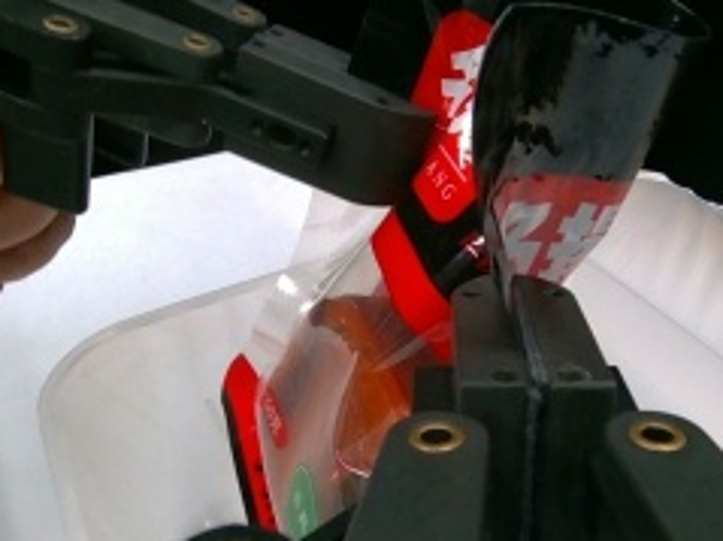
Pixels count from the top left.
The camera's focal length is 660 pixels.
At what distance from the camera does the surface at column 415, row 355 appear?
approx. 12 centimeters
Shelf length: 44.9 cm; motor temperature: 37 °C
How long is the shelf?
44.9 cm
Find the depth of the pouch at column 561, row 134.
approx. 10 centimeters
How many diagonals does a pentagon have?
A pentagon has five diagonals.
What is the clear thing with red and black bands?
A plastic food package
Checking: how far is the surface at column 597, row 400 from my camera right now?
approx. 7 centimeters
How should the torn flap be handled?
Keep a firm grip on the flap and pull slowly so the contents don't spill.
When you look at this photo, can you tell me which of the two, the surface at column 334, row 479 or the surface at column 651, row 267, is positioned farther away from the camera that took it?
the surface at column 651, row 267
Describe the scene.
Black gripper jaws are pinching a flap of a clear plastic package with red and black bands and white lettering. Something orange-brown shows through the clear part, and another black mechanical part reaches in from the upper left, with fingertips at the left edge. A clear, rounded-corner plastic item lies on a white surface below.
